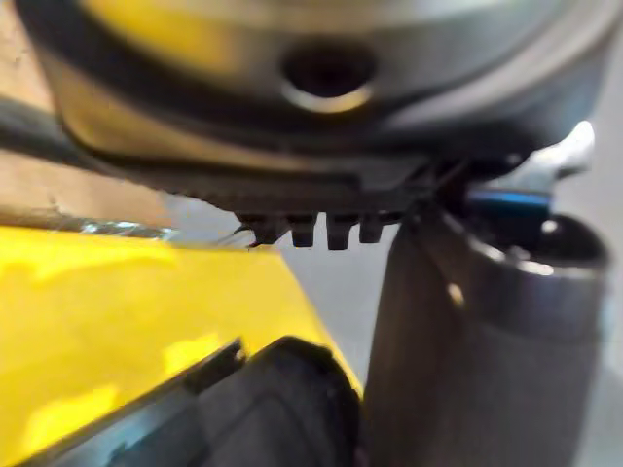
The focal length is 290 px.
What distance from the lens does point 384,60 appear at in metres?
0.039

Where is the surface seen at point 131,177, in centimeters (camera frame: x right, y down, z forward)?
(-3.5, -1.3, 5.3)

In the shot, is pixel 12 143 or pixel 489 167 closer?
pixel 489 167

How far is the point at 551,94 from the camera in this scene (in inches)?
1.64

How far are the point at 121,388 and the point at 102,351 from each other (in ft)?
0.078

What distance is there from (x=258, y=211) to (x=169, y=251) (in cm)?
21.4

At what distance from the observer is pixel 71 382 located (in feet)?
0.491

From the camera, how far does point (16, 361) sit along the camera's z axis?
13.7cm

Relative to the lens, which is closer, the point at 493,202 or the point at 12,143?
the point at 493,202

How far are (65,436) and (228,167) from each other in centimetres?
16.0

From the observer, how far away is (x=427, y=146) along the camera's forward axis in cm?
4.6

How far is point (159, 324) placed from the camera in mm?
205

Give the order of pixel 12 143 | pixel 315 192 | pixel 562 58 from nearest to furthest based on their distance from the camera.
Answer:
pixel 562 58 → pixel 315 192 → pixel 12 143

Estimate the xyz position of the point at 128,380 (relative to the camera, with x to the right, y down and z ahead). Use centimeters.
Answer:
(-11.4, 7.6, 17.0)

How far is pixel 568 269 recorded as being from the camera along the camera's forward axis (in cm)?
4.1

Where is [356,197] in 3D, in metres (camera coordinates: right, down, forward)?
(0.007, -0.012, 0.063)

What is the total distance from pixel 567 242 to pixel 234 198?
63 mm

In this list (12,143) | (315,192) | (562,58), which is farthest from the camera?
(12,143)

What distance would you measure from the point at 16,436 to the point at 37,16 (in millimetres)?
171

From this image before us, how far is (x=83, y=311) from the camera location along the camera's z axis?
172 mm

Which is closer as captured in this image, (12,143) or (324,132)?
(324,132)

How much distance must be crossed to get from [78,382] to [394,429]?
0.172 metres

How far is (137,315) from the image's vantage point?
19.6 cm
